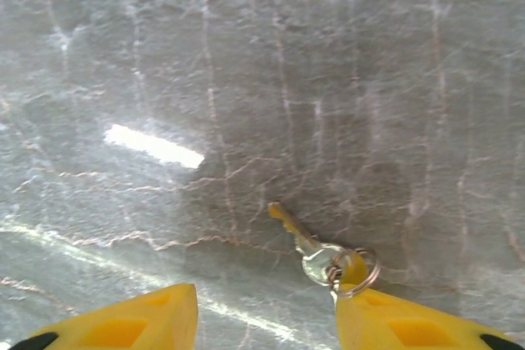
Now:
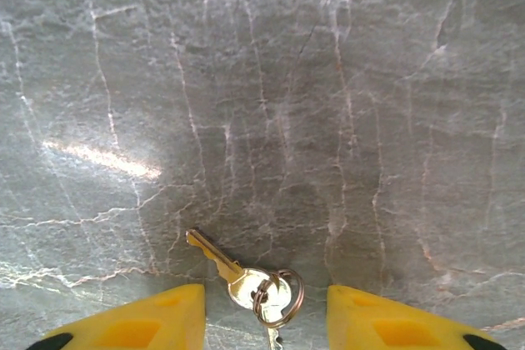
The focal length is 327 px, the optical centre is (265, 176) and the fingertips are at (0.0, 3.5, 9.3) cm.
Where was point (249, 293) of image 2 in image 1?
[323, 268]
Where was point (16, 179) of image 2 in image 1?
[121, 147]
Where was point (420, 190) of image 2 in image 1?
[511, 174]
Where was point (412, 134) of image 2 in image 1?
[507, 115]
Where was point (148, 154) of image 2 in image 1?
[241, 127]
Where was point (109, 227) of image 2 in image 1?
[198, 195]
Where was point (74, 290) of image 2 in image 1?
[160, 253]
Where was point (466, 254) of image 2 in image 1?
out of view
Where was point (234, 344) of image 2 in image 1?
[303, 320]
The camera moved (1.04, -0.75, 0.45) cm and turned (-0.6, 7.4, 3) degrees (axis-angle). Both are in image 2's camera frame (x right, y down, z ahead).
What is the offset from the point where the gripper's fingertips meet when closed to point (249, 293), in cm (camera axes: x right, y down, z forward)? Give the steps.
Match in image 1: (323, 268)
Lens distortion: small
Corrected for the turn = (323, 268) rotated by (0.6, -7.4, -3) degrees = (285, 261)
Parallax in x = 285 − 249 = 36 px
Pixels from centre = 285 − 265 = 20 px
Depth = (focal length × move right − pixels from centre × move ahead) / parallax = (327 × 1.04 − 20 × 0.45) / 36 = (340.08 − 9) / 36 = 331.08 / 36 = 9.2 cm
Right of the camera = (x − centre x) × depth / focal length = (249 − 265) × 9.2 / 327 = -0.5 cm
Down from the camera = (y − centre y) × depth / focal length = (293 − 176) × 9.2 / 327 = 3.3 cm
Offset = (right, down, depth) − fingertips = (-0.5, 3.3, 9.2) − (0.0, 3.5, 9.3) = (-0.5, -0.2, -0.1) cm
Between the fingers? yes
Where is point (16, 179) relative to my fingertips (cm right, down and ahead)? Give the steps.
Match in image 1: (121, 147)
Lens distortion: small
Corrected for the turn = (121, 147) rotated by (0.6, -7.4, -3) degrees = (66, 151)
Parallax in x = 66 − 16 = 50 px
Pixels from centre = 66 − 265 = -199 px
Depth = (focal length × move right − pixels from centre × move ahead) / parallax = (327 × 1.04 − (-199) × 0.45) / 50 = (340.08 − (-89.55)) / 50 = 429.63 / 50 = 8.6 cm
Right of the camera ≈ -6.7 cm
Down from the camera ≈ 0.1 cm
Offset = (right, down, depth) − fingertips = (-6.7, 0.1, 8.6) − (0.0, 3.5, 9.3) = (-6.7, -3.4, -0.7) cm
Between the fingers? no
